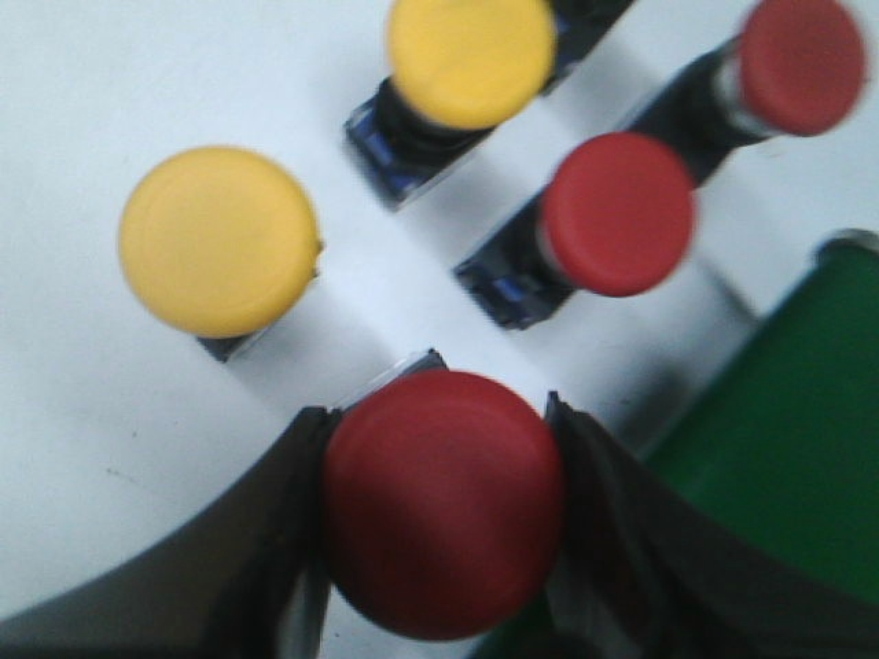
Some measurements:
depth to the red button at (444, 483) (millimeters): 101
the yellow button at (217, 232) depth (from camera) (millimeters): 140
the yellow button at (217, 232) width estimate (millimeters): 40
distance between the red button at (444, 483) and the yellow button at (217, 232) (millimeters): 74
